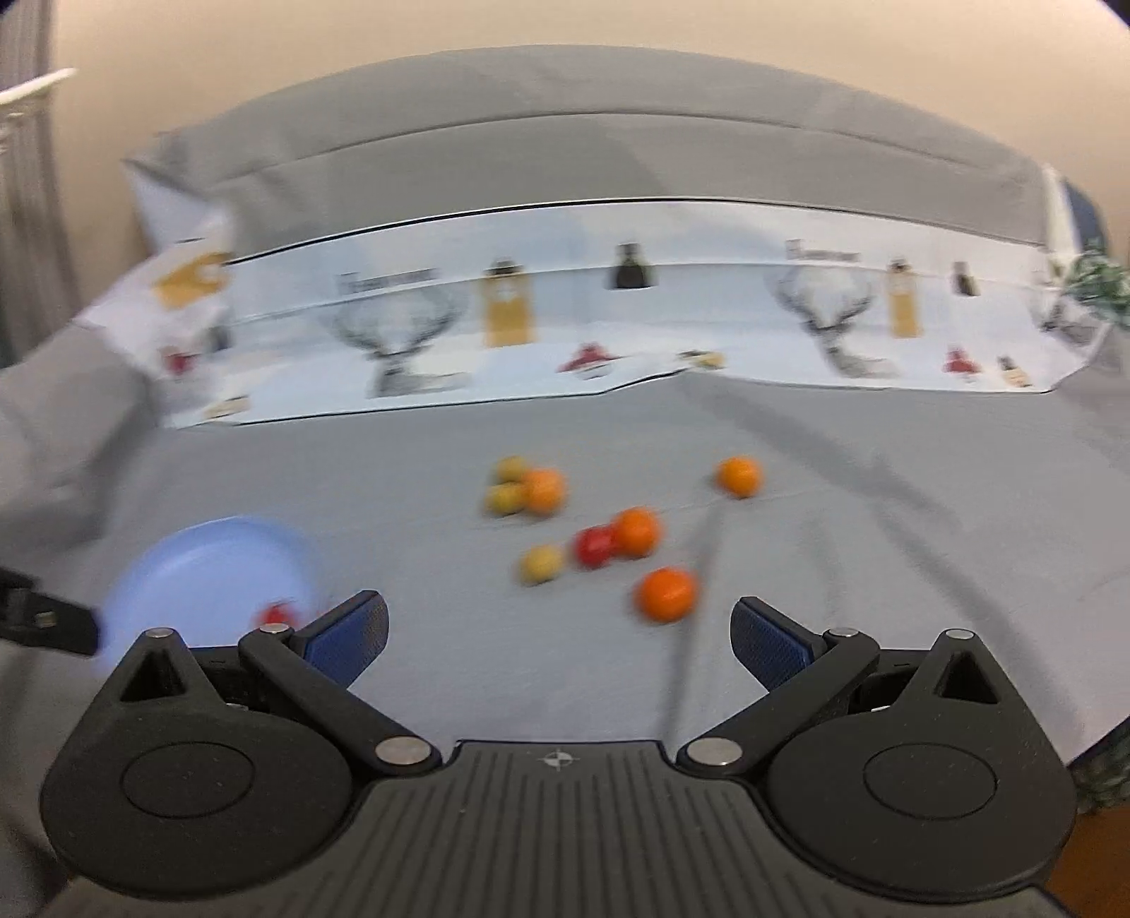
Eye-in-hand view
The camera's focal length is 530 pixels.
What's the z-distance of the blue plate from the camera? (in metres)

0.353 metres

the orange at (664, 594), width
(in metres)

0.042 metres

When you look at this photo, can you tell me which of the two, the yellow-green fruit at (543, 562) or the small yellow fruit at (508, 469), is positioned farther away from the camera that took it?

the small yellow fruit

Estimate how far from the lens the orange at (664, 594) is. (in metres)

0.338 metres

